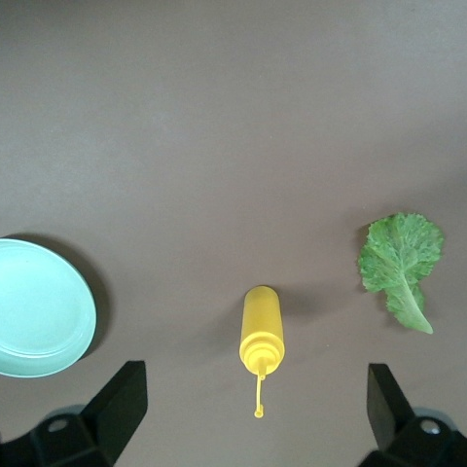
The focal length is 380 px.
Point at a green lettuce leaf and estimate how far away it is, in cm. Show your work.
Location: (399, 263)
Edge pixels: (392, 313), (405, 213)
Size in the image = sqrt((405 - 392)^2 + (313 - 213)^2) = 101 px
True size: about 14.1 cm
Distance from the camera = focal length * true size / size in the image = 380 * 14.1 / 101 = 53.0 cm
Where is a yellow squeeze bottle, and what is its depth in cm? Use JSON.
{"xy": [263, 332], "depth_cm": 39.5}
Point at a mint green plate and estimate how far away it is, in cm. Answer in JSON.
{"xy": [26, 306], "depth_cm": 50.8}
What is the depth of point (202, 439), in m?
0.586
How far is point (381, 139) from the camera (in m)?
0.480
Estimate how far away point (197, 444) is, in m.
0.588
